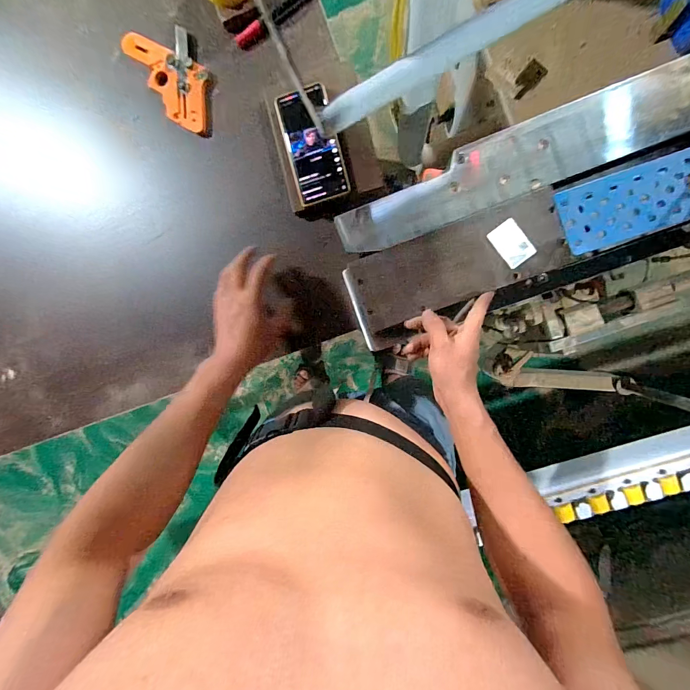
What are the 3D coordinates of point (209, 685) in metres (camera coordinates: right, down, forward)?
(-0.068, 0.171, 0.175)

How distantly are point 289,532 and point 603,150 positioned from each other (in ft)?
2.04

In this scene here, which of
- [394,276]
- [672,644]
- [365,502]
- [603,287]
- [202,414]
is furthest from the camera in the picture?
[672,644]

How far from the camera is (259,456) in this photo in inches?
15.54

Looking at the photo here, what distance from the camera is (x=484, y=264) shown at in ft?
1.62

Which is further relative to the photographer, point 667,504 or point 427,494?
point 667,504

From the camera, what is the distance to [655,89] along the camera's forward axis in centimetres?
45.9

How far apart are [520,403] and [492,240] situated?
1.04m

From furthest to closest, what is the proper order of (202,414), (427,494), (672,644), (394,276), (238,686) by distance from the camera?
(672,644), (394,276), (202,414), (427,494), (238,686)

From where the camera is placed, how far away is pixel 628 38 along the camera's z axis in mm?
710

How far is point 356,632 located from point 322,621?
21 millimetres

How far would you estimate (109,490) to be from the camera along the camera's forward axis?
0.36 m

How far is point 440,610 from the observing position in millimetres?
224

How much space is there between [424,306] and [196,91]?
501 millimetres

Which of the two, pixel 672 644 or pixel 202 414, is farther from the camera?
pixel 672 644

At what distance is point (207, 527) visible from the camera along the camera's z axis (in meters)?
0.32

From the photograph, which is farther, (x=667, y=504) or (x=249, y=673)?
(x=667, y=504)

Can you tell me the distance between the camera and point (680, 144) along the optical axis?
18.60 inches

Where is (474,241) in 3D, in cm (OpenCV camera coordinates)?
(18.4, -14.6, 49.3)

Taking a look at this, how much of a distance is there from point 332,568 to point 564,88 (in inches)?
40.83

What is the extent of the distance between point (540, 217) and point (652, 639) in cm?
221.3

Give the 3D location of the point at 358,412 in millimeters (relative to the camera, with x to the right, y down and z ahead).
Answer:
(17, 86, 445)

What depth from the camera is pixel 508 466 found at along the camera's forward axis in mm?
398
